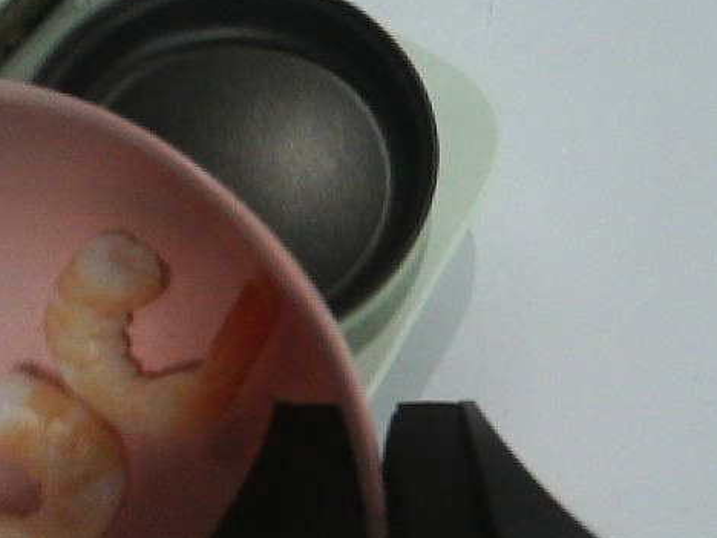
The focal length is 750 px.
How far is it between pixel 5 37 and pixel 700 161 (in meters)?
0.343

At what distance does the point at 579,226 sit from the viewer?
382 mm

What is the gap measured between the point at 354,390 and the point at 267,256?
2.8 cm

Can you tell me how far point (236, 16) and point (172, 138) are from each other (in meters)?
0.062

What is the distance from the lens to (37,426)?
0.506 ft

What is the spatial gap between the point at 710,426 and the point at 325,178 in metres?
0.208

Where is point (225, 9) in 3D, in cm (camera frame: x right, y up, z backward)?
(-5.8, 11.3, -32.9)

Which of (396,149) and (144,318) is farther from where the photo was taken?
(396,149)

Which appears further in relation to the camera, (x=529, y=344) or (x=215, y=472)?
(x=529, y=344)

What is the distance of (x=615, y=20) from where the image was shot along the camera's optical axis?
1.416 ft

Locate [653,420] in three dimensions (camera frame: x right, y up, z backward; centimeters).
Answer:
(13.4, -6.9, -34.6)

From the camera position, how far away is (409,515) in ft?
0.283

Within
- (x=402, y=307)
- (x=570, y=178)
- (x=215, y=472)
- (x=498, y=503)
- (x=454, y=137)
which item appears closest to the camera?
(x=498, y=503)

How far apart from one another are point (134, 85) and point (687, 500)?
0.990ft

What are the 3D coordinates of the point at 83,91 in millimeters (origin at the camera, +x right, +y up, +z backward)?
(-116, 75, -318)

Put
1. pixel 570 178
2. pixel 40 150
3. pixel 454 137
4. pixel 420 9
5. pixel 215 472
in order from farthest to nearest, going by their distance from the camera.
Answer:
pixel 420 9
pixel 570 178
pixel 454 137
pixel 215 472
pixel 40 150

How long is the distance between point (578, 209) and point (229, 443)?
0.280 meters

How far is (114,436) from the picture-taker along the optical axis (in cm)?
15.8

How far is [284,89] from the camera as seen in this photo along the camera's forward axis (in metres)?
0.329

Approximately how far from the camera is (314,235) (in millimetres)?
307

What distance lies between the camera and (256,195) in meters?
0.312

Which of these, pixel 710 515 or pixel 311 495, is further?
pixel 710 515

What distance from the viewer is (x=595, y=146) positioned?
400mm
